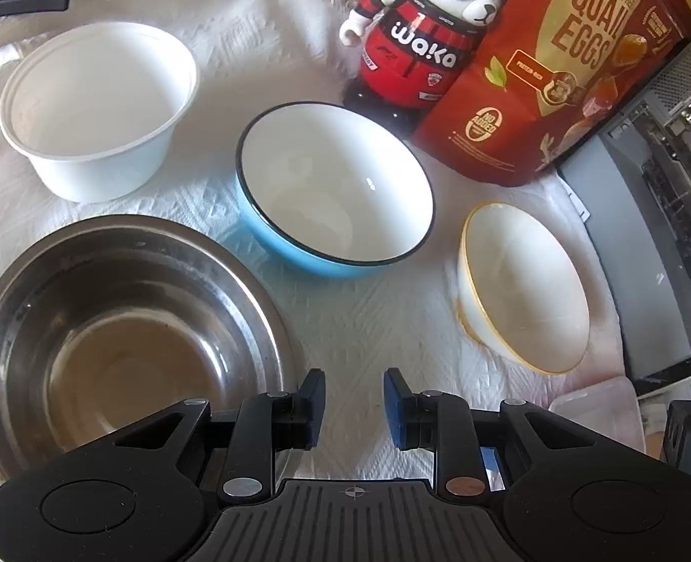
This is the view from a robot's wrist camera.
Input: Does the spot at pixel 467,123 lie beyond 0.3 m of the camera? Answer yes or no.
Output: Yes
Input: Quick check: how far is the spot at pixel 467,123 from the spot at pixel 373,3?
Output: 0.161 m
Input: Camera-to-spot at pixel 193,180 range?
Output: 0.278 m
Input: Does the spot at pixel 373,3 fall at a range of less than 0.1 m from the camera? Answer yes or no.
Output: No
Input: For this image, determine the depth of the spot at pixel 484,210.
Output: 0.295 m
